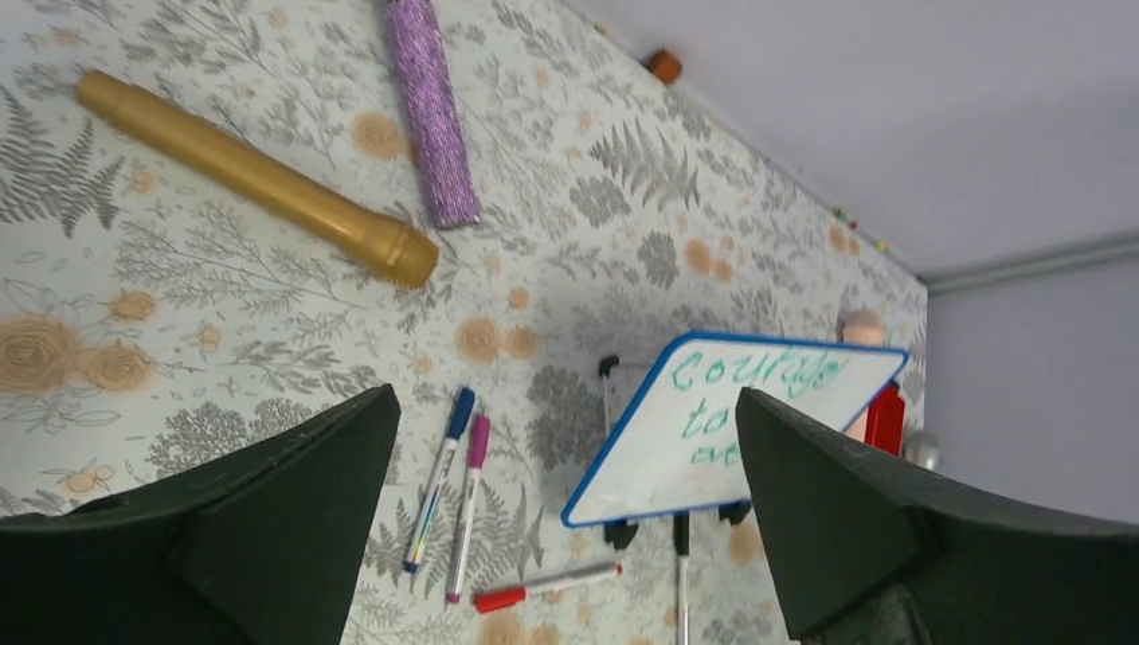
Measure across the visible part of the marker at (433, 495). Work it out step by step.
Real size: about 14.0 cm
Endpoints: (408, 571), (469, 389)
Size in pixels = sqrt((469 - 408)^2 + (571 - 389)^2) = 192 px
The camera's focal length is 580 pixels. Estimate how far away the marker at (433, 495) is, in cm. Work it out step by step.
Distance = focal length * real size / size in pixels = 580 * 14.0 / 192 = 42.3 cm
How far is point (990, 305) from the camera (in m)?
0.89
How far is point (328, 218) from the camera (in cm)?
39.7
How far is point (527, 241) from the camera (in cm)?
52.5
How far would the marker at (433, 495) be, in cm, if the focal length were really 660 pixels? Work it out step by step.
Distance = focal length * real size / size in pixels = 660 * 14.0 / 192 = 48.1 cm
